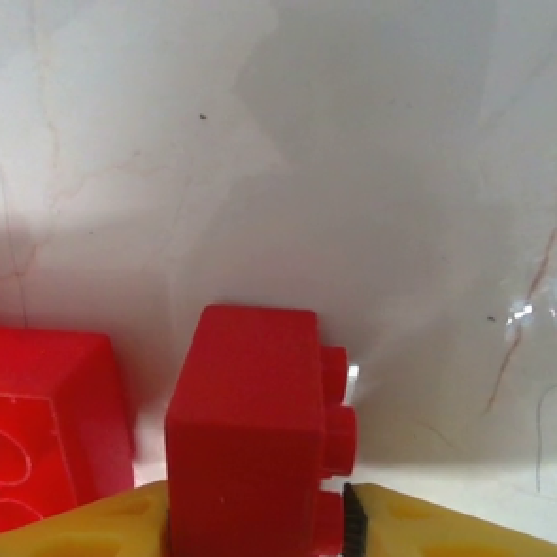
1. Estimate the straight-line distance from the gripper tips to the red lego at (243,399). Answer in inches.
Close to 1.4 inches.
